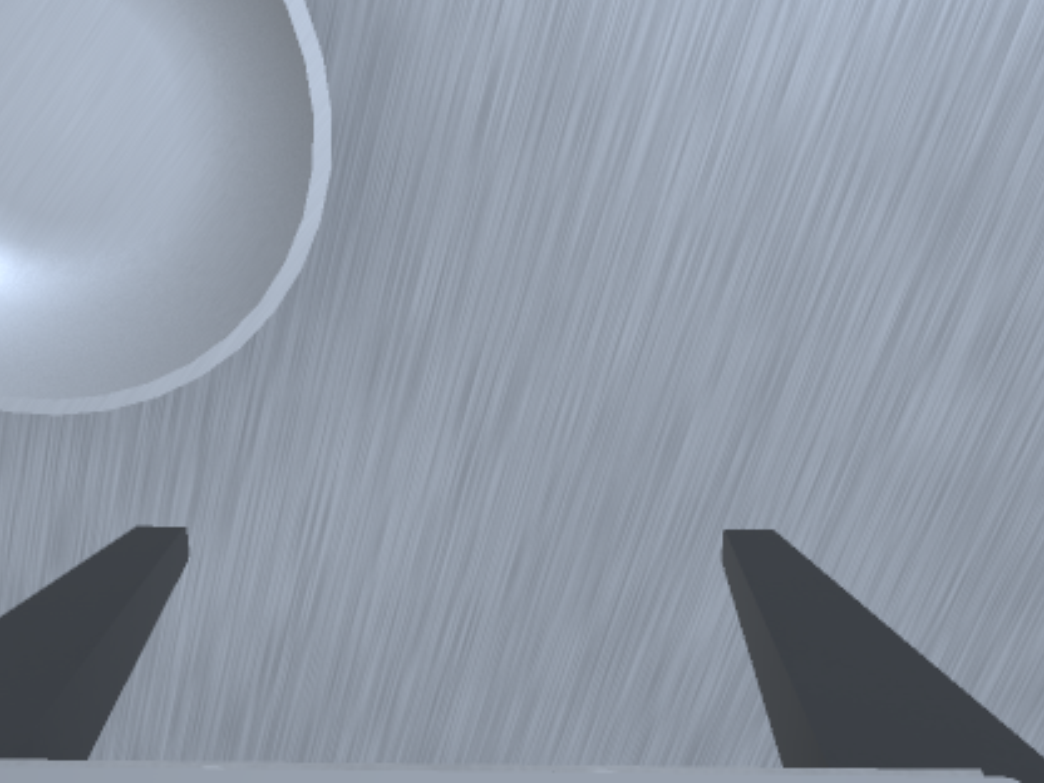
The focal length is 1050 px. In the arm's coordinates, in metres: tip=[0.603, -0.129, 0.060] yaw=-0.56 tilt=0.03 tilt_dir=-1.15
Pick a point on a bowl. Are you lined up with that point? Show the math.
Bowl: pixel (13, 124)
Where the gripper would land: (466, 381)
Gap right in the picture ≈ -0.081 m
Gap up in the picture ≈ 0.053 m
Picture right, in the arm's axes = (cos(yaw), sin(yaw)) = (cos(-0.56), sin(-0.56)) = (0.847, -0.531)
Picture up, in the arm's axes = (-sin(yaw), cos(yaw)) = (0.531, 0.847)
Move = gap right * picture right + gap up * picture up = -0.081 * (0.847, -0.531) + 0.053 * (0.531, 0.847) = (-0.040, 0.088) m
New position = tip + move = (0.603, -0.129) + (-0.040, 0.088) = (0.563, -0.041) m
Length of the move = sqrt((-0.040)^2 + 0.088^2) = 0.097 m
Lined up (within 0.02 m)? 0.097 >= 0.02, so no
